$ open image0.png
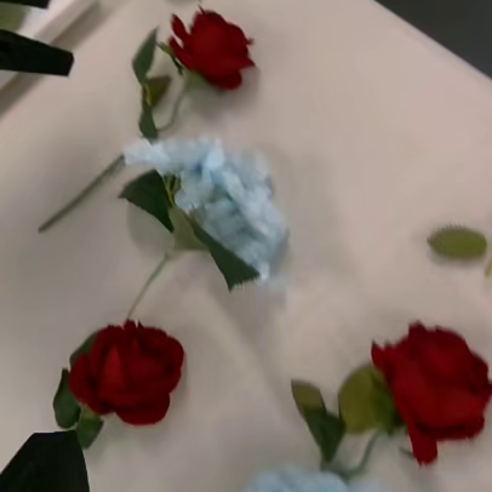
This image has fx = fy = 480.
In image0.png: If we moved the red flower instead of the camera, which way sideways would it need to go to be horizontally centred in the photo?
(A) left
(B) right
(B)
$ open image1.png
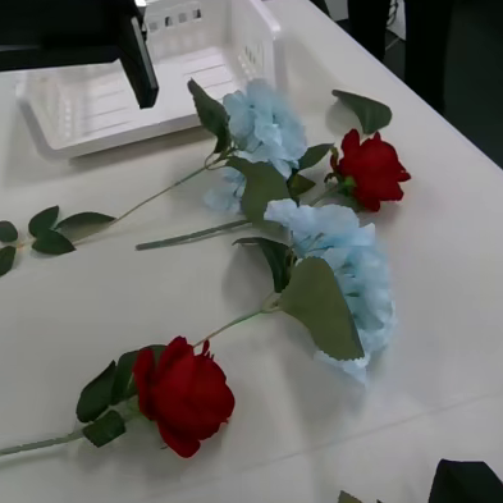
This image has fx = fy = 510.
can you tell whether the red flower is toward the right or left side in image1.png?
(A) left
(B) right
(B)
